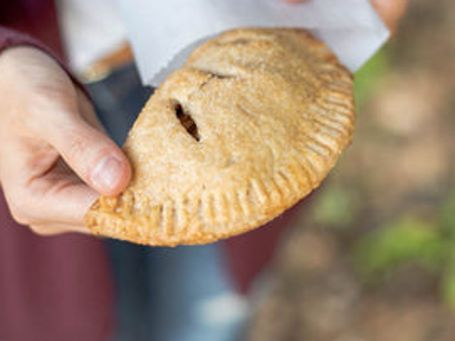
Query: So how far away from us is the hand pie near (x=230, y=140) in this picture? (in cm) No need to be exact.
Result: The hand pie near (x=230, y=140) has a depth from the camera of 50 centimetres.
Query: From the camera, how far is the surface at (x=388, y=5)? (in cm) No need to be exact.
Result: Looking through the camera, the surface at (x=388, y=5) is about 60 centimetres away.
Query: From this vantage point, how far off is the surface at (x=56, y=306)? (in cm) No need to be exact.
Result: The camera is separated from the surface at (x=56, y=306) by 69 centimetres.
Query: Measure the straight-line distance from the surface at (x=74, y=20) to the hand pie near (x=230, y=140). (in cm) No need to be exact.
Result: distance from the surface at (x=74, y=20) to the hand pie near (x=230, y=140) is roughly 18 centimetres
